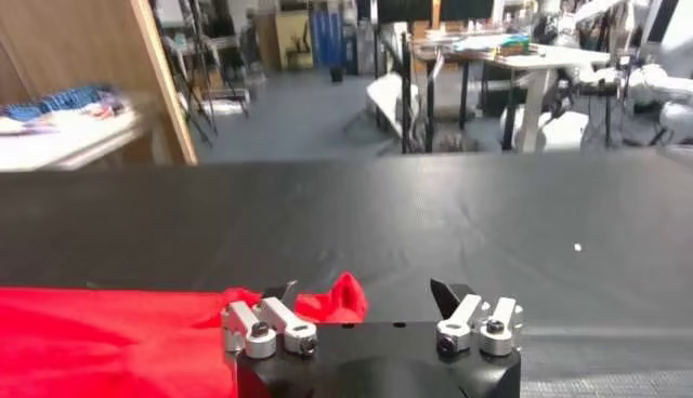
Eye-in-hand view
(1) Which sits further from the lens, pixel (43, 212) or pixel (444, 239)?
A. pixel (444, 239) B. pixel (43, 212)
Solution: B
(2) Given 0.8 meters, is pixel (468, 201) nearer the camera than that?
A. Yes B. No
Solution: A
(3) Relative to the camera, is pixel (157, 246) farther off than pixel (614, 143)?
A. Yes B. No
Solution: B
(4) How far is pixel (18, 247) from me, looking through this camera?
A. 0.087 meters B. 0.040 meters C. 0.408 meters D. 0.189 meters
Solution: C
